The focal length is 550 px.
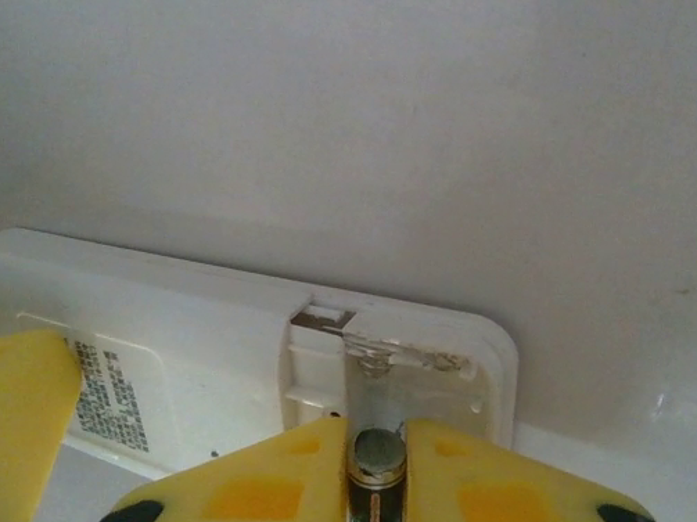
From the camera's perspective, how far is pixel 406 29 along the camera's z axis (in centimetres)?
7.8

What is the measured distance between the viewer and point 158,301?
10.3cm

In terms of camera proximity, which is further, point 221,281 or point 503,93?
point 221,281

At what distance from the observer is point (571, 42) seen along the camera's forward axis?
0.07 meters

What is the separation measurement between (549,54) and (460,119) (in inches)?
0.59

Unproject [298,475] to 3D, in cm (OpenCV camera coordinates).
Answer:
(-0.6, 2.8, 7.1)

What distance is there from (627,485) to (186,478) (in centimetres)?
7.2

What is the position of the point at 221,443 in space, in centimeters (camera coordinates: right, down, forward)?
(-2.4, 3.5, 10.5)

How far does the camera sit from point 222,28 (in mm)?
91

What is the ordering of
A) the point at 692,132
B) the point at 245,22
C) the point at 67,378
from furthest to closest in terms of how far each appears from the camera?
the point at 67,378 > the point at 245,22 > the point at 692,132

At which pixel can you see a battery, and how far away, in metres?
[374,478], 0.082 metres

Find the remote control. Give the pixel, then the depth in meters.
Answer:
(180, 317), 0.100 meters

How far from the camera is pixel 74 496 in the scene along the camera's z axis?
0.581ft

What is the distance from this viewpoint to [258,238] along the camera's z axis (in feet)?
0.34

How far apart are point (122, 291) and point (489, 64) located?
0.257 feet

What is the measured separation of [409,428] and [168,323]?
0.05m

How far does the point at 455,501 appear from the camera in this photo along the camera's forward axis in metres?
0.07

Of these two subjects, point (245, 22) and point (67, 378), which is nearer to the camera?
point (245, 22)

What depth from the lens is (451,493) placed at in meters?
0.07
